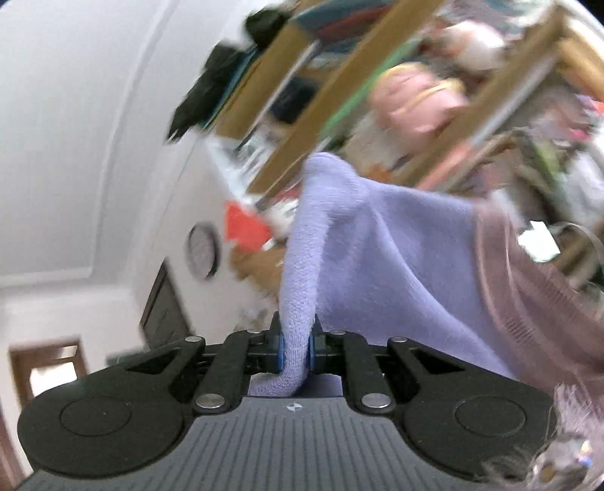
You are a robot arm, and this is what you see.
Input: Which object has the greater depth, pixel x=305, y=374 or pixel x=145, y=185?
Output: pixel x=145, y=185
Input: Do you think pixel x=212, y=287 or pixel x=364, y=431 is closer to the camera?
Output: pixel x=364, y=431
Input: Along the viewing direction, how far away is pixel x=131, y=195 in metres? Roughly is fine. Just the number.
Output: 1.7
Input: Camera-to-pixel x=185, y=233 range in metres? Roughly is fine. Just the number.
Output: 1.6
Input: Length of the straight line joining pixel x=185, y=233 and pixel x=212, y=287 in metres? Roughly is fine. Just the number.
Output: 0.4
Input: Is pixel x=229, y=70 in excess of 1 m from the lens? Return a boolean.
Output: False
